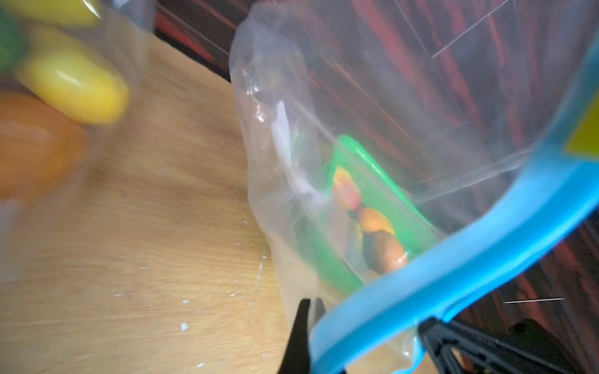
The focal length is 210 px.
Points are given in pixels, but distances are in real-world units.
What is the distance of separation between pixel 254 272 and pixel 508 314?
28.52 inches

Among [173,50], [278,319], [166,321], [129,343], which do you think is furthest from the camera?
[173,50]

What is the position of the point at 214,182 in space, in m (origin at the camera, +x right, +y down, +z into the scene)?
(-0.128, -0.009, 0.288)

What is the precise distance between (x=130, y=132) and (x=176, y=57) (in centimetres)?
15.4

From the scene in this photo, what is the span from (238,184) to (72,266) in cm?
18.0

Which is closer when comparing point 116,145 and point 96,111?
point 96,111

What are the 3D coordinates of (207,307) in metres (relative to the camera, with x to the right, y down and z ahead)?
(-0.108, 0.121, 0.229)

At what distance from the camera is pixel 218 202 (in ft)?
0.924

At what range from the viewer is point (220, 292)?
0.243m

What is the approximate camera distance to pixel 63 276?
0.553ft

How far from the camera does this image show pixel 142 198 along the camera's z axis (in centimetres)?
22.5

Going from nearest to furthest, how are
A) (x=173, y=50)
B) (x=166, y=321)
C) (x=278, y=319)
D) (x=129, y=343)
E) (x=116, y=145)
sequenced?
(x=129, y=343) < (x=166, y=321) < (x=116, y=145) < (x=278, y=319) < (x=173, y=50)

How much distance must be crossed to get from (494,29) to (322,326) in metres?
0.529

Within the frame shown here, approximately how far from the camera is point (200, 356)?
0.688ft

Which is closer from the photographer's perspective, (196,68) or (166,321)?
(166,321)

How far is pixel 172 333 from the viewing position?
0.201 m

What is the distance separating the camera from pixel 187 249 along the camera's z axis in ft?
0.777

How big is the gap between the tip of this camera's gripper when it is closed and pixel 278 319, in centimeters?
21.7

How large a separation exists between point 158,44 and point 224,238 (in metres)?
0.287

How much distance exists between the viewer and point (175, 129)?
0.279 metres

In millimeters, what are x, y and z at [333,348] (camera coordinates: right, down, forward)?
(8, 47, 67)

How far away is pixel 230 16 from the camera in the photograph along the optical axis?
0.954ft

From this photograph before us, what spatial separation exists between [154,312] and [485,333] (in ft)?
0.885

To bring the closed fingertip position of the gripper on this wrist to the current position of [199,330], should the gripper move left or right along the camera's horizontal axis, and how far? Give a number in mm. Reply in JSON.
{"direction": "left", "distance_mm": 112}

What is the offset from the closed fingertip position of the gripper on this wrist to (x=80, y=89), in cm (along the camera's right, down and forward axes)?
(-15.4, -11.4, 4.7)

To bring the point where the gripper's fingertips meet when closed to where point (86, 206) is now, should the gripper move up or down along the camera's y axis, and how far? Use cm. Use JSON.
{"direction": "up", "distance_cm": 3.6}
